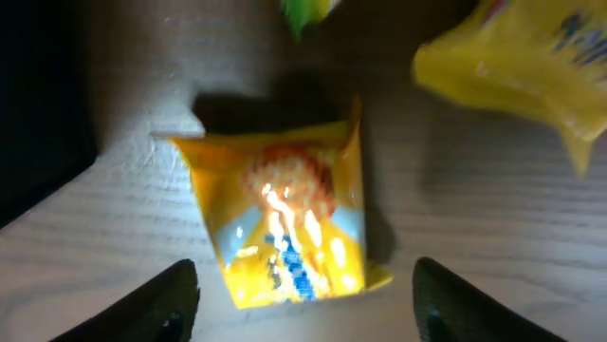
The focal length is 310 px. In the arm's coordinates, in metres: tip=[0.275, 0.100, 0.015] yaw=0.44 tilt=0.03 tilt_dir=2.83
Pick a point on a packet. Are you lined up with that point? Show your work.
Packet: at (285, 228)
Where the gripper would land: (300, 276)
Offset right in the picture ≈ -0.004 m
Offset up in the picture ≈ 0.019 m
Picture right, in the arm's axes = (cos(yaw), sin(yaw)) = (cos(0.44), sin(0.44)) = (0.905, 0.426)
Picture up, in the arm's axes = (-sin(yaw), cos(yaw)) = (-0.426, 0.905)
Move = offset right × picture right + offset up × picture up = -0.004 × (0.905, 0.426) + 0.019 × (-0.426, 0.905) = (-0.012, 0.015) m
Goal = tip + move = (0.275, 0.100) + (-0.012, 0.015) = (0.263, 0.115) m
Distance to move = √((-0.012)² + 0.015²) = 0.019 m
Lined up (within 0.02 m)? 0.019 < 0.02, so yes
